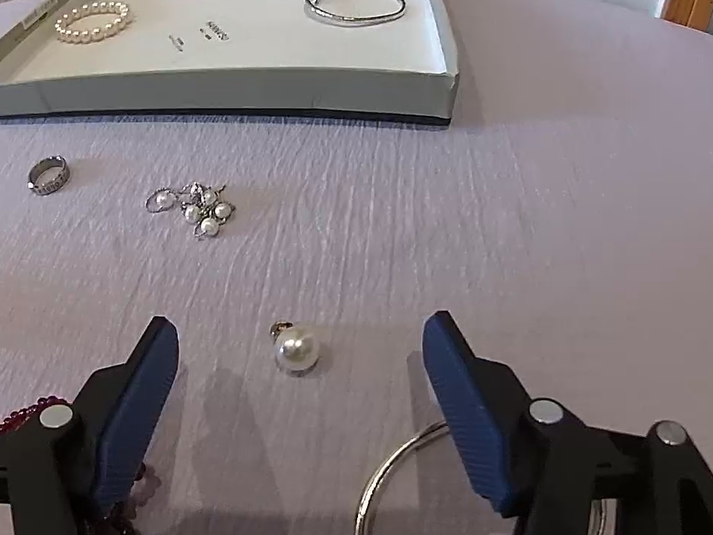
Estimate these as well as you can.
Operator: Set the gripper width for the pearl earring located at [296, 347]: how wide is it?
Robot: roughly 1.4 cm
